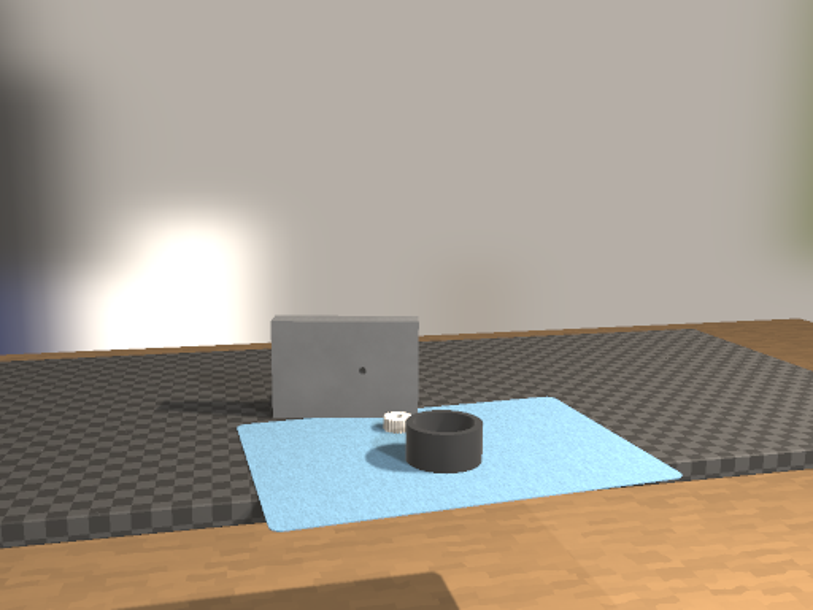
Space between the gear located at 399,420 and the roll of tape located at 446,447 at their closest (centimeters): 5.7 centimetres
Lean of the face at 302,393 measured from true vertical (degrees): 0°
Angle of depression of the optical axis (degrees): 10°
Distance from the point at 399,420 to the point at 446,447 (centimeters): 15.2 centimetres
